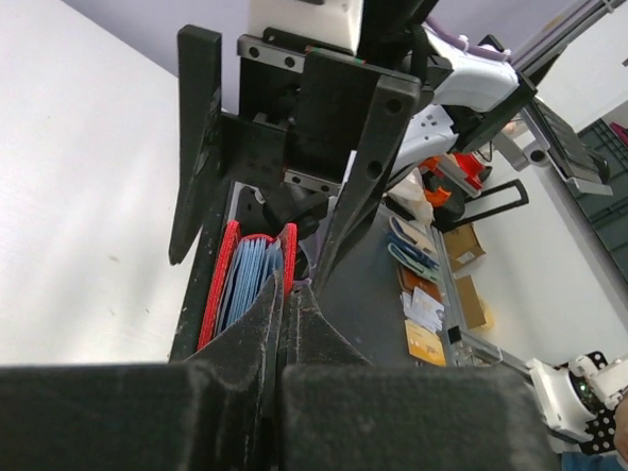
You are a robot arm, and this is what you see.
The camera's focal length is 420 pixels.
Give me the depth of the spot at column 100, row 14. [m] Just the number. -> 0.658
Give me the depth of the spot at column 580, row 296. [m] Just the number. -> 2.062
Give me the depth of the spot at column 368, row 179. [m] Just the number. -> 0.219
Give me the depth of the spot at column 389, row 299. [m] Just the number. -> 0.767
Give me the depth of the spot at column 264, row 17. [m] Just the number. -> 0.216
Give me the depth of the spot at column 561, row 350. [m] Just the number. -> 2.031
